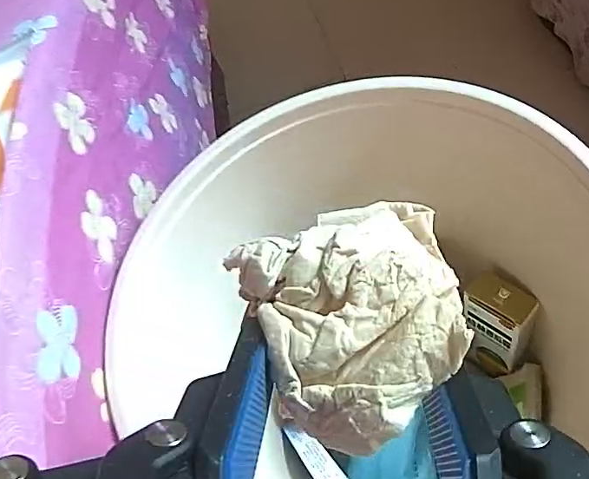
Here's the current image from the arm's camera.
Q1. Range to the spot at pixel (292, 349) (centimetres)? Format: JSON
A1. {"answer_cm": 10.4}

Q2. Range to the spot at pixel (481, 266) (centimetres)? Format: JSON
A2. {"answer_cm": 37.2}

Q3. Range to the spot at pixel (410, 160) (centimetres)? Format: JSON
A3. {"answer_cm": 32.1}

Q4. Range to the spot at pixel (515, 198) (centimetres)? Format: JSON
A4. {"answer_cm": 29.5}

Q5. Range to the spot at pixel (15, 424) (centimetres)? Format: JSON
A5. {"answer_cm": 16.3}

Q6. Range to the spot at pixel (502, 406) (centimetres)? Format: JSON
A6. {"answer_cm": 8.7}

